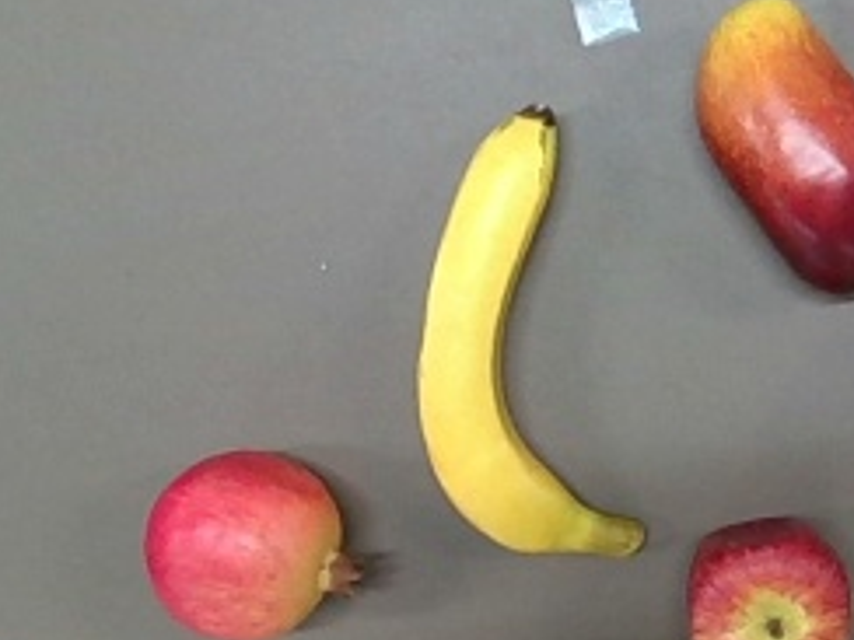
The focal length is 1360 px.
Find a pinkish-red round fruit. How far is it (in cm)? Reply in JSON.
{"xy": [243, 536], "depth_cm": 52.9}
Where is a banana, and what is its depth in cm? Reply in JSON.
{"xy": [491, 470], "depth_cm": 55.3}
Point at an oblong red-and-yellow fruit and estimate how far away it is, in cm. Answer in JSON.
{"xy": [803, 138], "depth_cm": 50.9}
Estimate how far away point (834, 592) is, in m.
0.522
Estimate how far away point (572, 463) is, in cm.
58.3
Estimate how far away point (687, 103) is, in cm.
56.5
